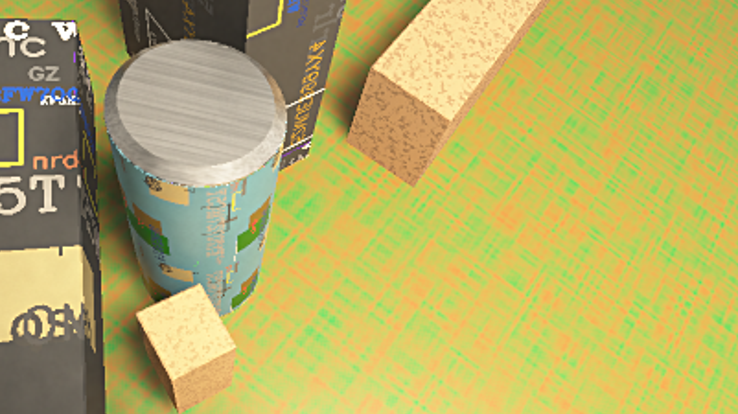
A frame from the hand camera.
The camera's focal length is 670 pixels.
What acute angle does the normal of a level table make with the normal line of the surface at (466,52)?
0°
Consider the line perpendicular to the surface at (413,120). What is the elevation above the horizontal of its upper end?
0°
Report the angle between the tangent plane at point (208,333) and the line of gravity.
90°
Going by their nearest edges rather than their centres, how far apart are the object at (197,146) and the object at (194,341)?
5 millimeters
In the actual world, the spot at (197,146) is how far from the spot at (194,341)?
79 millimeters
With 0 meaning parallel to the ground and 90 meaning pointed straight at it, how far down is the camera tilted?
60°
